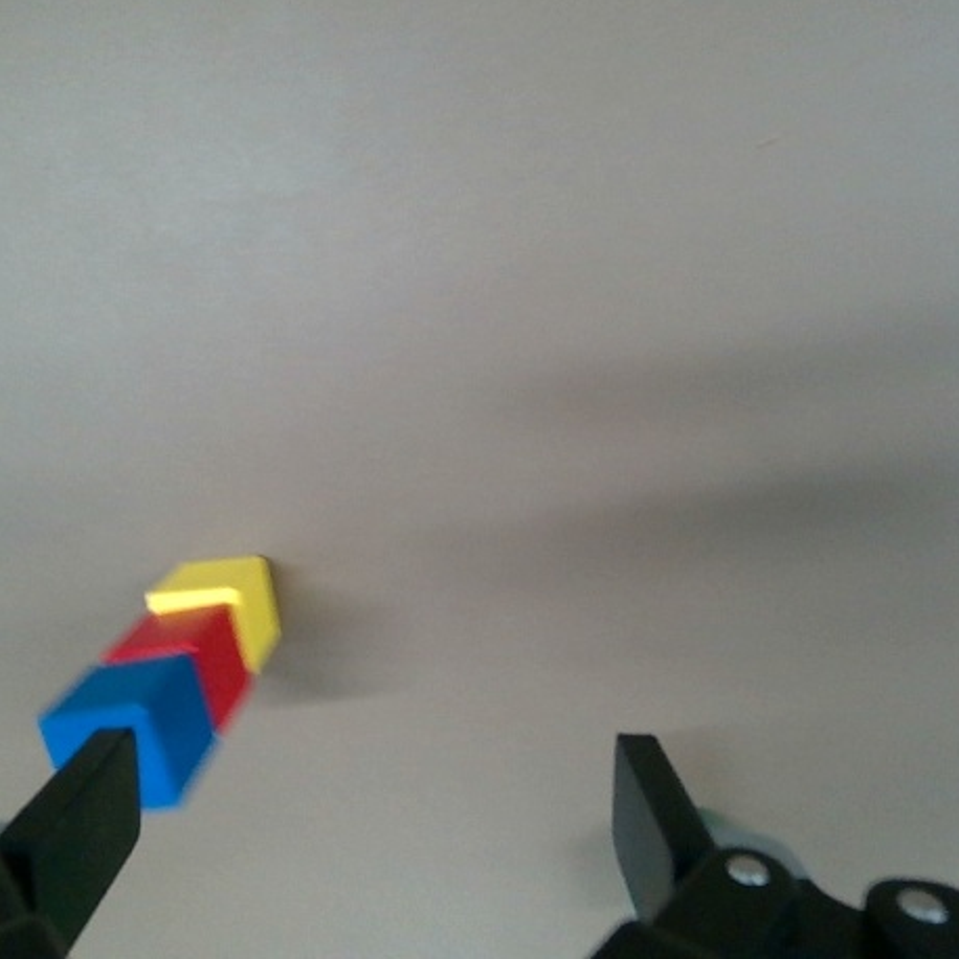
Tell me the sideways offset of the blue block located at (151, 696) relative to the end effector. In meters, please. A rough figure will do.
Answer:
0.11 meters to the left to line up with the blue block located at (151, 696).
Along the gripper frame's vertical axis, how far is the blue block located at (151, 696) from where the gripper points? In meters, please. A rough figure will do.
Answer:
The up/down move of the end effector in its own frame that lines it up with the blue block located at (151, 696) is 0.06 meters down.
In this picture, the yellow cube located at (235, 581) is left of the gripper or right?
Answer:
That's left.
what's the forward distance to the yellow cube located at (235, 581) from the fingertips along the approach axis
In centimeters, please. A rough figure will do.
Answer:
Still 27 centimeters.
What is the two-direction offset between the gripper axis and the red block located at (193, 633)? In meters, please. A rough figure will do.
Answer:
Aligning the claw with the red block located at (193, 633) in the gripper's frame takes 0.10 meters to the left and 0.05 meters down.
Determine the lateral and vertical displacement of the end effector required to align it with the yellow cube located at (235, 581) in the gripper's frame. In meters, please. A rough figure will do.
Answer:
To center the yellow cube located at (235, 581) on the tool axis, the gripper moves 0.09 meters to the left and 0.04 meters down.
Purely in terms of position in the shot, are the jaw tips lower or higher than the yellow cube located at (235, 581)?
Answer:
The jaw tips are lower in the shot.
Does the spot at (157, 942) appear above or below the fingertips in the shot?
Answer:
The spot at (157, 942) appears below the fingertips in the shot.
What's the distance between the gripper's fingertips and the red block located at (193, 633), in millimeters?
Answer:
Around 246 millimeters, I'd say.
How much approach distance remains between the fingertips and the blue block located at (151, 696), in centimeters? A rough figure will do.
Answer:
16 centimeters more.
